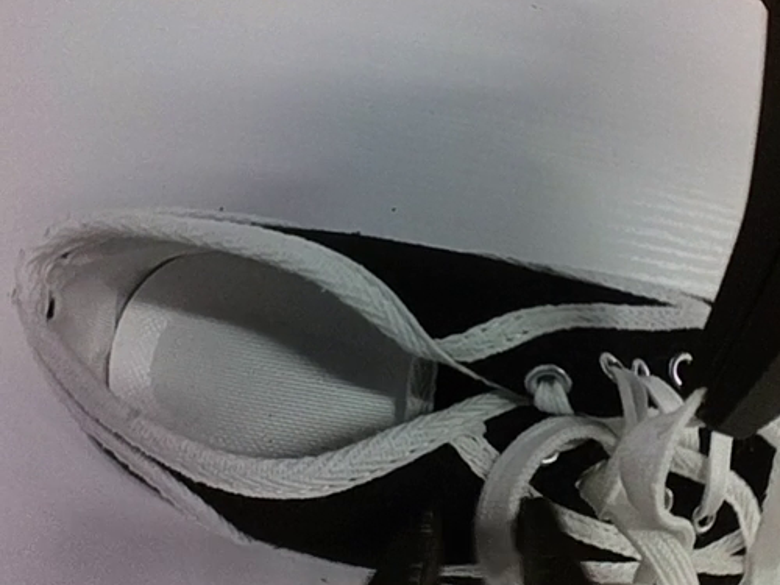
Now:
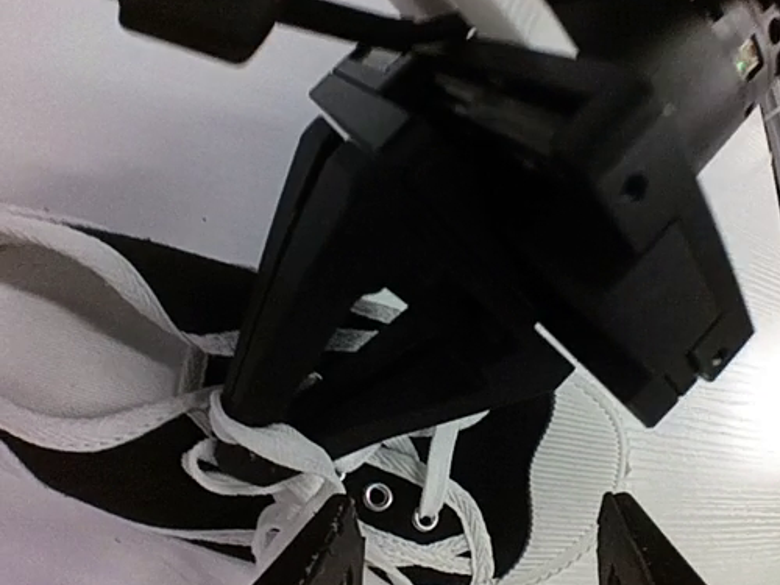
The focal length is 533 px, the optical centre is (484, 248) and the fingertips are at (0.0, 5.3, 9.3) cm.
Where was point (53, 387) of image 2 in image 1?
[244, 419]
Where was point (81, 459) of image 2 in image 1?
[305, 506]
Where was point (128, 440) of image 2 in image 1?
[369, 480]
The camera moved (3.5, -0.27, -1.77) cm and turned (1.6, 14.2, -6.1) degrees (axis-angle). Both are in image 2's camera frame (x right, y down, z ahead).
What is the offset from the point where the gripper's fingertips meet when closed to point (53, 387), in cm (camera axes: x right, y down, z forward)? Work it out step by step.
Match in image 1: (244, 419)
Lens distortion: too large to triangulate
Depth ≈ 11.3 cm
Right of the camera ≈ -12.2 cm
Down from the camera ≈ 3.9 cm
From the fingertips = (right, down, depth) − fingertips = (-12.2, 3.9, 11.3) − (0.0, 5.3, 9.3) = (-12.2, -1.4, 2.0) cm
Is that point where the fingertips would close? no
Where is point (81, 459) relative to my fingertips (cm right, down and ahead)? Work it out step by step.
Match in image 1: (305, 506)
Lens distortion: too large to triangulate
Depth ≈ 9.6 cm
Right of the camera ≈ -9.7 cm
Down from the camera ≈ 5.1 cm
From the fingertips = (right, down, depth) − fingertips = (-9.7, 5.1, 9.6) − (0.0, 5.3, 9.3) = (-9.7, -0.2, 0.3) cm
Is that point where the fingertips would close? no
